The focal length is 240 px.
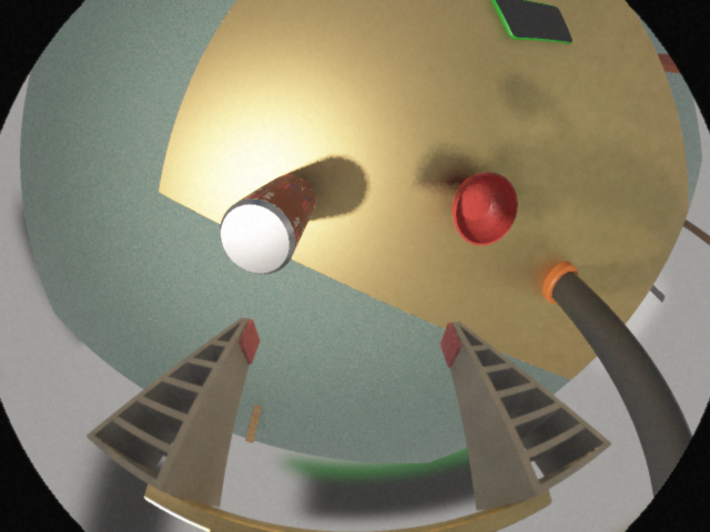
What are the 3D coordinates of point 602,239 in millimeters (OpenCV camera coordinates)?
(526, -55, 297)

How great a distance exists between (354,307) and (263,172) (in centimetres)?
121.0

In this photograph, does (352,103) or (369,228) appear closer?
(352,103)

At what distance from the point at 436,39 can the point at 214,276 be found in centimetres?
150.9

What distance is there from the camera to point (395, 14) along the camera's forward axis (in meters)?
0.154

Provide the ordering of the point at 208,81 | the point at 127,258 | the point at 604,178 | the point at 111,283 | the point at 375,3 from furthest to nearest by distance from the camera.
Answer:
the point at 111,283 → the point at 127,258 → the point at 604,178 → the point at 208,81 → the point at 375,3

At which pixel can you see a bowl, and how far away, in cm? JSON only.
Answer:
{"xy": [484, 208], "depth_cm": 27.6}

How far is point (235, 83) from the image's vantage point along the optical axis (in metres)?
0.194

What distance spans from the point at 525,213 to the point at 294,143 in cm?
33.1

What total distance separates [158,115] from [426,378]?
2703 millimetres

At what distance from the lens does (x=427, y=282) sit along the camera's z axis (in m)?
0.339

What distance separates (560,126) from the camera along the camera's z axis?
20.6cm

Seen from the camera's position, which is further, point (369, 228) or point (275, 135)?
point (369, 228)

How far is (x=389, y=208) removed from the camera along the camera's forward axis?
0.926 feet

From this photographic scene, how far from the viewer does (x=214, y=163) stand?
9.59 inches

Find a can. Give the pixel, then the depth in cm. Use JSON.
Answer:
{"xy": [267, 224], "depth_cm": 16.3}

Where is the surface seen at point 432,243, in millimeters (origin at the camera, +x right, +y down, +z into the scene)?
(104, -31, 306)

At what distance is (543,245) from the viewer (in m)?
0.307

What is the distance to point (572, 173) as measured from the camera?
0.240m
